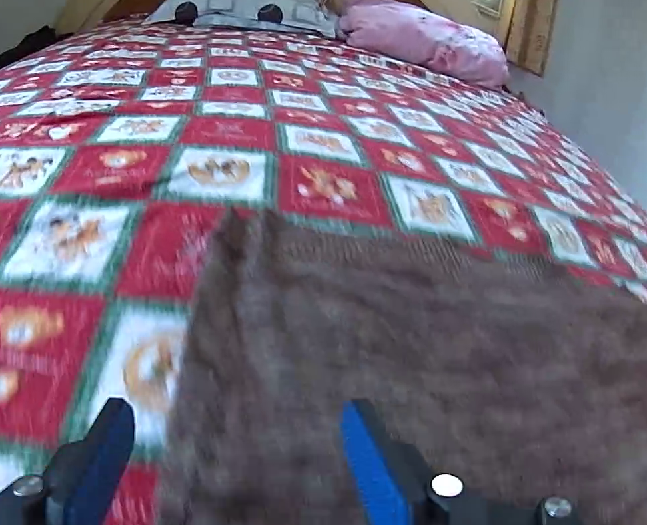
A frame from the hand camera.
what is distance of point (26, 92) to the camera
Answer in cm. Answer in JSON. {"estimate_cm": 46.7}
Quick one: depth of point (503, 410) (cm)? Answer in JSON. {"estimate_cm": 19.9}
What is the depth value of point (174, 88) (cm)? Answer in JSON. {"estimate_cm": 52.0}
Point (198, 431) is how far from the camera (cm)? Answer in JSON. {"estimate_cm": 15.0}
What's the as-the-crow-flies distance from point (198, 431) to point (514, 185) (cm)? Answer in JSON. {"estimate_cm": 49.4}
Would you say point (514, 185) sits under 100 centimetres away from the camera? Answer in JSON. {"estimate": true}
